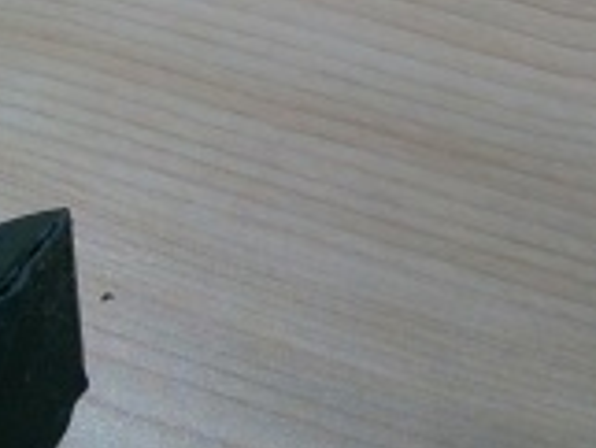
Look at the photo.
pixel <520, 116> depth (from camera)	16 cm
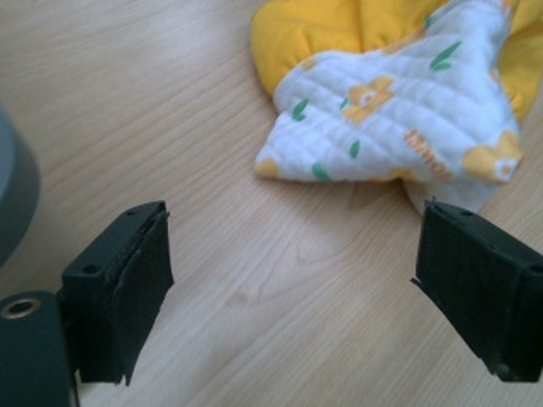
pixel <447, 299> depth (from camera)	9 cm
